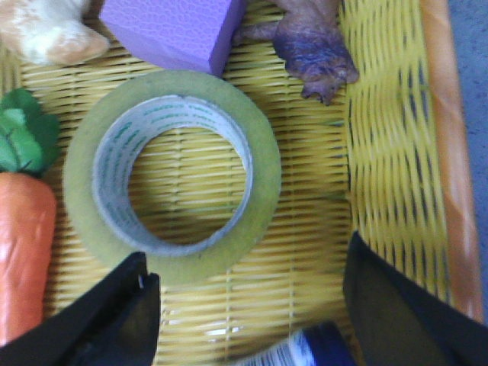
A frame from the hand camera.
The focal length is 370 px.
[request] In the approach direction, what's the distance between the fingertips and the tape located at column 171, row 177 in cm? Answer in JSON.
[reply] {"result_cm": 13.1}
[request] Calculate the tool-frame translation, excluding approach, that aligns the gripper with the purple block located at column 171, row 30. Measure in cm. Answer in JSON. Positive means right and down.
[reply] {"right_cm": -3.9, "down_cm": -7.2}
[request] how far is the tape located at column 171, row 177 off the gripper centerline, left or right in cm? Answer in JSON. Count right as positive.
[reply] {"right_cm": -5.0}
